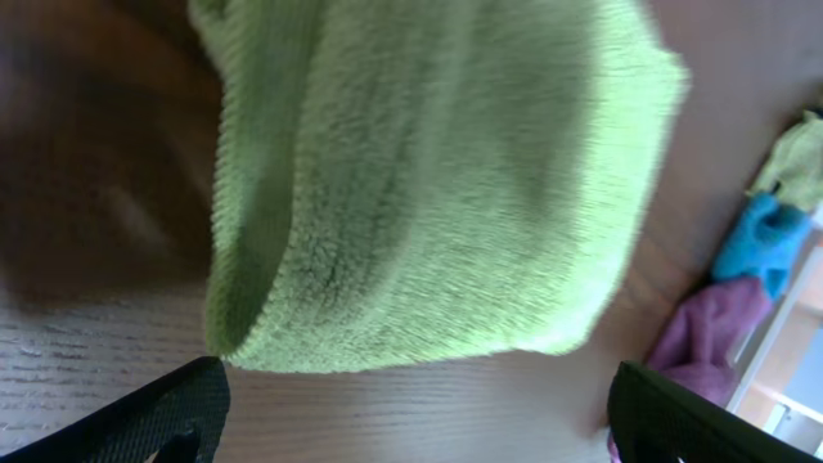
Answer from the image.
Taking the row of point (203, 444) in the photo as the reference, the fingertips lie above it.
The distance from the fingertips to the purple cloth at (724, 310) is 420 mm.
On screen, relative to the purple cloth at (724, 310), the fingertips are lower.
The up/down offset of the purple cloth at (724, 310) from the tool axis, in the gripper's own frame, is 167 mm down.
